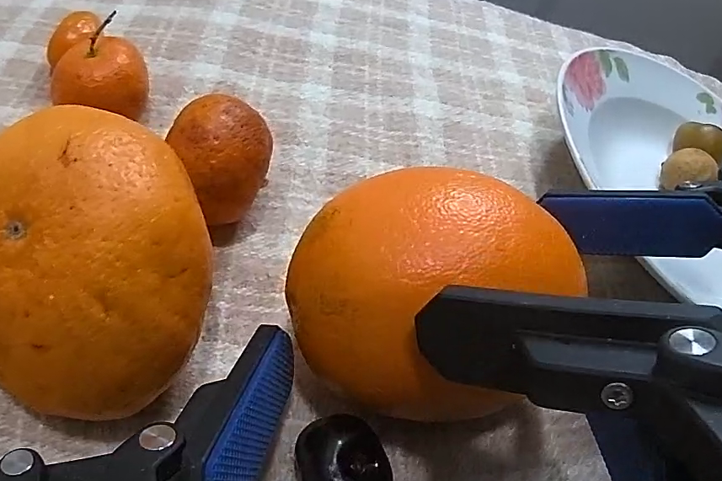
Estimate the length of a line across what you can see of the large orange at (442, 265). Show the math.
Real span: about 5.9 cm
Edge pixels: (353, 399), (499, 181)
Apparent span = sqrt((499 - 353)^2 + (399 - 181)^2) = 262 px
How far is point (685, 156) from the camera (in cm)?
23.0
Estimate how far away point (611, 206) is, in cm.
14.0
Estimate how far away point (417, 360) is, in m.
0.100
